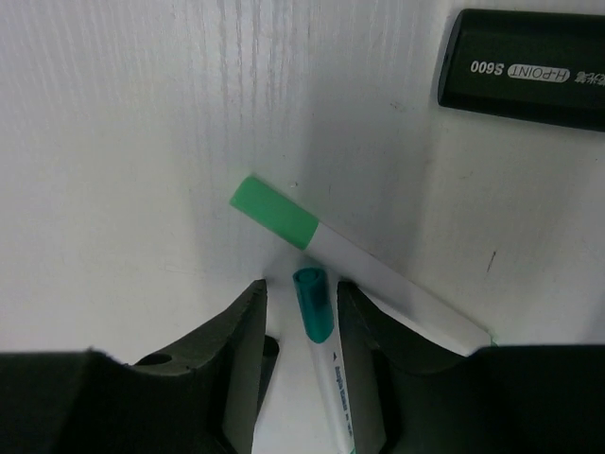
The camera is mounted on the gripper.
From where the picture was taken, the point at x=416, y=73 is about 10.4 cm away.
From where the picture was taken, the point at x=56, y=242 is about 15.7 cm away.
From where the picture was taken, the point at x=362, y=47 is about 10.2 cm away.
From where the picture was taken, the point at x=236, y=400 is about 8.1 cm away.
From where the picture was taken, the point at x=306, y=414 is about 20.0 cm away.
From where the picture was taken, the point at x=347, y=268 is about 13.8 cm away.
